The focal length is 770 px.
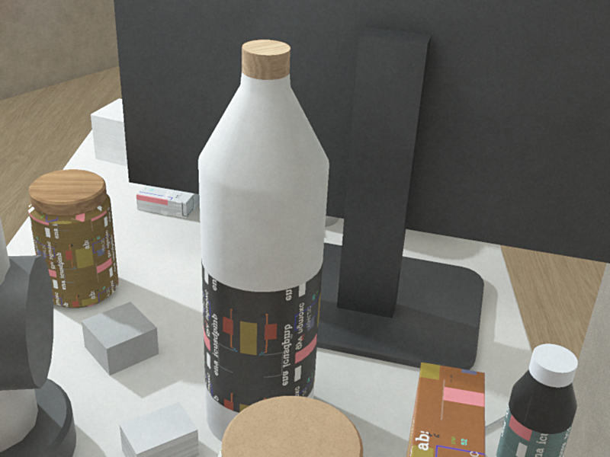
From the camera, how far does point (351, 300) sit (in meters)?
0.747

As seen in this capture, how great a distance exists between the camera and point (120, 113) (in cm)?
100.8

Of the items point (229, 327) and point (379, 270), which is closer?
point (229, 327)

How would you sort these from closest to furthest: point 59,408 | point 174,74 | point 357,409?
point 59,408
point 357,409
point 174,74

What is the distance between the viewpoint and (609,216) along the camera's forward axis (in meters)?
0.666

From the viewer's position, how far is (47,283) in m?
0.559

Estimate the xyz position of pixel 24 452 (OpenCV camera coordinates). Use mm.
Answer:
(-199, 159, 551)

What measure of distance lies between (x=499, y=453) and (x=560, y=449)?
0.046 m

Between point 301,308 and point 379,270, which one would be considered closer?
point 301,308

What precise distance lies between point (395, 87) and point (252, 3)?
142 millimetres

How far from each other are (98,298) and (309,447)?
0.373m

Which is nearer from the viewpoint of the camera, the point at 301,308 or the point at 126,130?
the point at 301,308

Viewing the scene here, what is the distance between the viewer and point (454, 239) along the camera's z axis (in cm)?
89.5

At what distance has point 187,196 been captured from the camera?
911 mm

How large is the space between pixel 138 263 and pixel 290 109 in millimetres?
391

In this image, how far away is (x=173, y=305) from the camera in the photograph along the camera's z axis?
0.764 meters

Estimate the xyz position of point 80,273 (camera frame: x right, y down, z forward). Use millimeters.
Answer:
(-211, 42, 727)

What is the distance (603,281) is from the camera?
4.118 ft

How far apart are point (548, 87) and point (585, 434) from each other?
2.800ft

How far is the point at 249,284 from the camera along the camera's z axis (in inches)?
20.59

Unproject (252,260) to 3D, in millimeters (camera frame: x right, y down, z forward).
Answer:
(-35, 21, 513)

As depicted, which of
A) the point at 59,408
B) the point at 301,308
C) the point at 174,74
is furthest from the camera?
the point at 174,74

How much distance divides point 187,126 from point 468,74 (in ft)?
0.865
